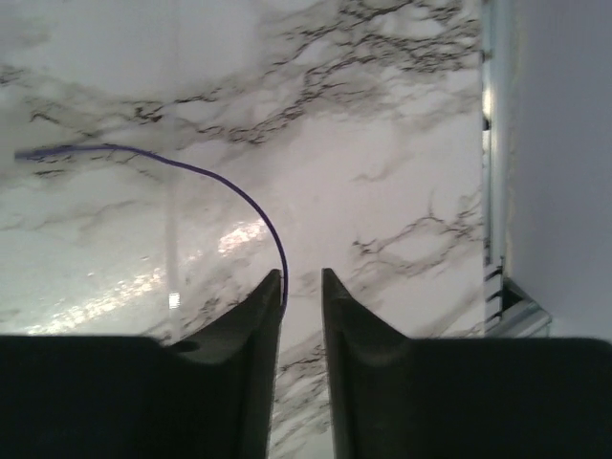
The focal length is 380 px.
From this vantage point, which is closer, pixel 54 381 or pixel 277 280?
pixel 54 381

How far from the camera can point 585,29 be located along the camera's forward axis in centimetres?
21.9

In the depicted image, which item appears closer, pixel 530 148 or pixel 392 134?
pixel 392 134

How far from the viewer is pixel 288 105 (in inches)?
6.38

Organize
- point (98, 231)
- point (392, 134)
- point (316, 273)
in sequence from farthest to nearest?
1. point (316, 273)
2. point (392, 134)
3. point (98, 231)

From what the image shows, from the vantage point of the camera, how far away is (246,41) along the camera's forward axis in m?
0.144

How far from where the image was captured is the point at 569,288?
0.330 metres

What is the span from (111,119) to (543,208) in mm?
321

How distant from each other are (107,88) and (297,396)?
8.44 inches

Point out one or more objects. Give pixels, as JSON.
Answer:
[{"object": "purple wire", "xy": [223, 180]}]

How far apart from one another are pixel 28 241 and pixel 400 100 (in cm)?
17.3

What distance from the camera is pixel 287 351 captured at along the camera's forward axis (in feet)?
0.756

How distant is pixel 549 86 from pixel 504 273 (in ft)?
0.620

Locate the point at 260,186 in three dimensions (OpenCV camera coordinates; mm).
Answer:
(-22, -21, 174)

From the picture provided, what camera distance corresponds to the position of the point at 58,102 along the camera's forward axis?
0.128 meters

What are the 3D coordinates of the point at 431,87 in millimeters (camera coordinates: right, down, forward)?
(62, -73, 188)

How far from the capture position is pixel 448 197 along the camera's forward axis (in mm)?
229

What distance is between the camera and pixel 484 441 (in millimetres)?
28
